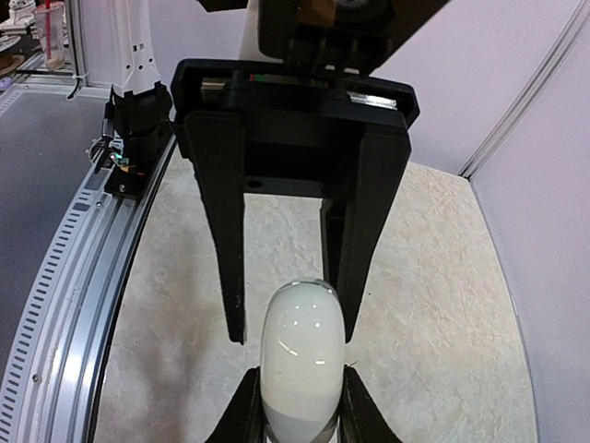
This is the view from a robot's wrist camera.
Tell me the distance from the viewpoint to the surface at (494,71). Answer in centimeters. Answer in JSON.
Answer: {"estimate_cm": 55.1}
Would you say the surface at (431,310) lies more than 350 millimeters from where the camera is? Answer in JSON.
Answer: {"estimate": true}
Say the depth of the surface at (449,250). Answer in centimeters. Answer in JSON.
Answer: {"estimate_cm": 57.2}
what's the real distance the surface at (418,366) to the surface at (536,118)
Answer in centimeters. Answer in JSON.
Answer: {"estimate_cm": 60.5}
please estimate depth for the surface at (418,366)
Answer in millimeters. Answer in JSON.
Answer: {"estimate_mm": 411}
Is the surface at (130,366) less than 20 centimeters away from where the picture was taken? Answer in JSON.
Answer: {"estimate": false}
